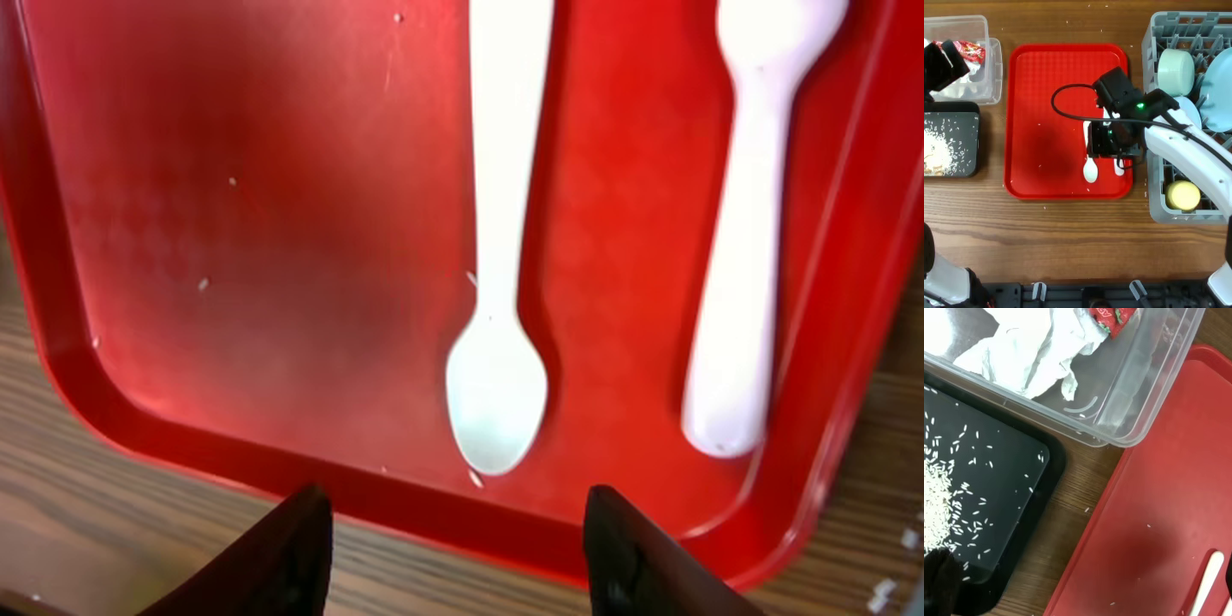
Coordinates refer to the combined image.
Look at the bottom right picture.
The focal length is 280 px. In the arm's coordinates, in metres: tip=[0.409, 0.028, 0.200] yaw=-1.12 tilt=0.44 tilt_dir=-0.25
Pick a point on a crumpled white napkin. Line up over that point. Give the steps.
Crumpled white napkin: pixel (1032, 355)
Going straight down, the gripper lands at: (1033, 472)
Error right in the picture: about -0.004 m
Error up in the picture: about 0.110 m
Picture right, in the arm's axes = (cos(yaw), sin(yaw)) = (cos(-1.12), sin(-1.12)) = (0.436, -0.900)
Picture up, in the arm's axes = (-sin(yaw), cos(yaw)) = (0.900, 0.436)
Move = error right * picture right + error up * picture up = -0.004 * (0.436, -0.900) + 0.110 * (0.900, 0.436) = (0.097, 0.052) m
Target = tip + move = (0.409, 0.028) + (0.097, 0.052) = (0.506, 0.080) m
Length of the move = sqrt(0.097^2 + 0.052^2) = 0.110 m
Lined up already (within 0.02 m)? 0.110 >= 0.02, so no
